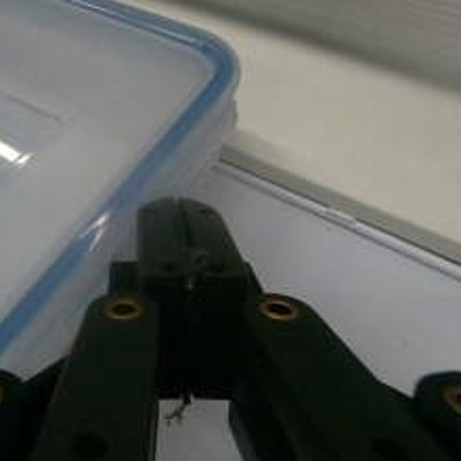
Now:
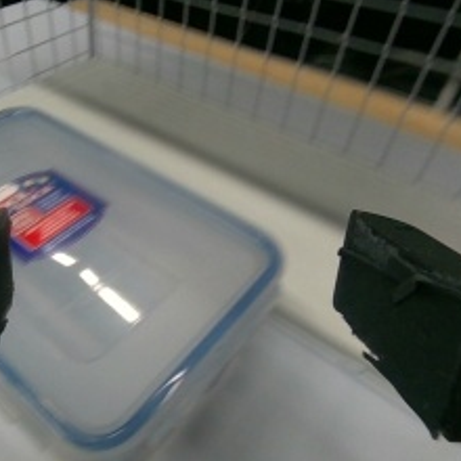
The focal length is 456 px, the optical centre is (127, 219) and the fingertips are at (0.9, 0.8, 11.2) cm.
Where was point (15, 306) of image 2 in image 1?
out of view
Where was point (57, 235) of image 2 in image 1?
out of view
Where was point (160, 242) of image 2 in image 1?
[47, 64]
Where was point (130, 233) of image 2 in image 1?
[0, 60]
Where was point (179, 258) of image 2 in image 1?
[77, 83]
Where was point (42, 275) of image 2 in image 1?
out of view
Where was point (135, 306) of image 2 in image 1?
[6, 158]
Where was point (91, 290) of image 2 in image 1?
out of view
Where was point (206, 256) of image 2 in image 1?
[119, 75]
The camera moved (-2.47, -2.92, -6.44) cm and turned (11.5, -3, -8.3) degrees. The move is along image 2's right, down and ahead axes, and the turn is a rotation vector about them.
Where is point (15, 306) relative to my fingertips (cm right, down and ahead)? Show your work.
Match in image 1: out of view, so can't triangulate
Estimated depth ≈ 17.1 cm
Right of the camera = (x - centre x) · depth / focal length = (15 - 127) · 17.1 / 456 = -4.2 cm
Down from the camera = (y - centre y) · depth / focal length = (306 - 219) · 17.1 / 456 = 3.3 cm
Offset = (right, down, depth) - fingertips = (-4.2, 3.3, 17.1) - (0.9, 0.8, 11.2) = (-5.1, 2.5, 5.9) cm
Would closing now pinch that exact spot? no
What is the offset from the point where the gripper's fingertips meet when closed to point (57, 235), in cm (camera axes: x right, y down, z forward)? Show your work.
Match in image 1: out of view, so can't triangulate
Estimated depth ≈ 19.8 cm
Right of the camera = (x - centre x) · depth / focal length = (57 - 127) · 19.8 / 456 = -3.0 cm
Down from the camera = (y - centre y) · depth / focal length = (235 - 219) · 19.8 / 456 = 0.7 cm
Offset = (right, down, depth) - fingertips = (-3.0, 0.7, 19.8) - (0.9, 0.8, 11.2) = (-3.9, -0.1, 8.6) cm
Would closing now pinch that exact spot? no
